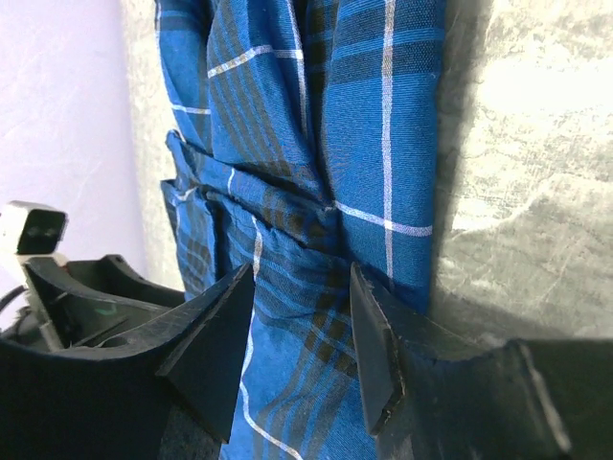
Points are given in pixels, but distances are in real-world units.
**Question:** From the spot at pixel (345, 197), how far is the spot at pixel (465, 438)?
**Answer:** Around 10.0 cm, point to point.

**Question:** Say the depth of the spot at pixel (125, 166).
**Answer:** It's 66.2 cm away.

**Question:** Give the depth of the spot at pixel (447, 277) relative to the camera.
**Answer:** It's 11.5 cm away.

